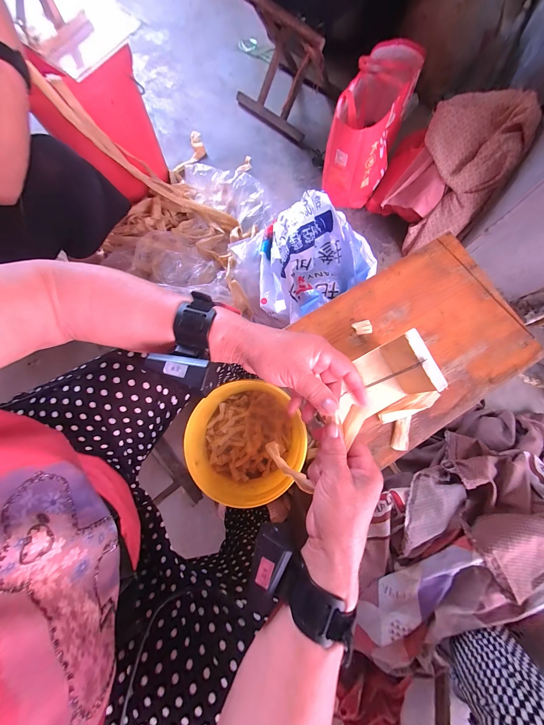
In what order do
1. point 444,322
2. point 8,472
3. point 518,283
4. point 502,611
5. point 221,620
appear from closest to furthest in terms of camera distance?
point 8,472 < point 221,620 < point 444,322 < point 502,611 < point 518,283

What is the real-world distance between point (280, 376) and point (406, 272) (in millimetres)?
297

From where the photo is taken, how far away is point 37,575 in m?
0.180

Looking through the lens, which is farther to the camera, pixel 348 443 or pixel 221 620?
pixel 221 620

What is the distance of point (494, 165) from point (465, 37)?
660 mm

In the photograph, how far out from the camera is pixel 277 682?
197 millimetres

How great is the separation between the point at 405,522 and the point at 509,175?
832mm

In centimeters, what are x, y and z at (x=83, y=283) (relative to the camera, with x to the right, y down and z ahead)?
(-18.0, -7.6, 24.3)

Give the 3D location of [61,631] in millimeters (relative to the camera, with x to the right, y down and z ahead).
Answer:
(-143, 183, 173)

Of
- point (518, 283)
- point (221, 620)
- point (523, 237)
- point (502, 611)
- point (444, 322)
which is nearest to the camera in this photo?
point (221, 620)

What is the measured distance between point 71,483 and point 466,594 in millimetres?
656

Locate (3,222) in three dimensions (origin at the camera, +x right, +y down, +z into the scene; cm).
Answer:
(-58.8, -30.6, 55.5)

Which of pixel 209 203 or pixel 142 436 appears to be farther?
pixel 209 203

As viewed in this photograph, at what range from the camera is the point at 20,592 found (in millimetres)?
166

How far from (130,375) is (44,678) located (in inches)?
9.62

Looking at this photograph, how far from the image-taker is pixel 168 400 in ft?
1.114

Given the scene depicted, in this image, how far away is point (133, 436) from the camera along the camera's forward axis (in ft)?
1.156

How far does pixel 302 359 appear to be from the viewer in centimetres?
24.1

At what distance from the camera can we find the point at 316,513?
0.228m

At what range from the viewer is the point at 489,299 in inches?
15.22

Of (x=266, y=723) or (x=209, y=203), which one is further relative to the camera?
(x=209, y=203)

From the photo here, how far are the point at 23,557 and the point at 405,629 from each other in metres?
0.624

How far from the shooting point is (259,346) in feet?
0.780
